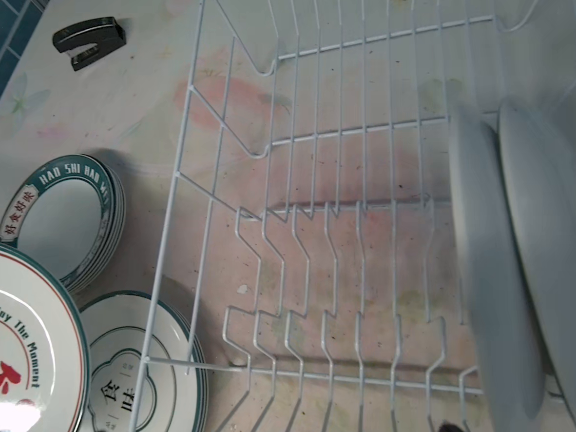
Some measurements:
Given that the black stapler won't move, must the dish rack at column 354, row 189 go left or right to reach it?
left

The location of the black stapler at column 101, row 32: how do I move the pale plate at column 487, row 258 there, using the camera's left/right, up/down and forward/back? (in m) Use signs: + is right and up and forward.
(-0.351, +0.326, +0.373)

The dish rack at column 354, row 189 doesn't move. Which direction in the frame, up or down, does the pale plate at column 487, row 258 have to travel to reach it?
up

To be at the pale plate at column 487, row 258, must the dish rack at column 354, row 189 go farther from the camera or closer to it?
closer

